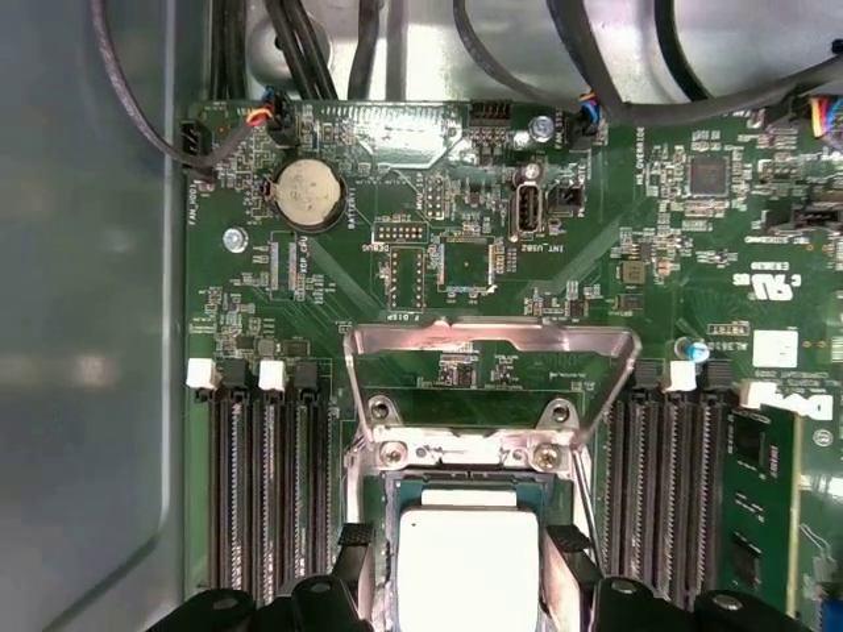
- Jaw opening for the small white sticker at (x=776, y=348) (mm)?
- 13 mm.
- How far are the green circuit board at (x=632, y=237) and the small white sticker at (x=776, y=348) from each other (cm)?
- 5.6 cm.
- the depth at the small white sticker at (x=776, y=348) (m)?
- 0.160 m.
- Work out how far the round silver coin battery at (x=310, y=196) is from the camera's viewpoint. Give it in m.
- 0.156 m.
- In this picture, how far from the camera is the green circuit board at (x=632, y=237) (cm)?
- 16.0 cm.
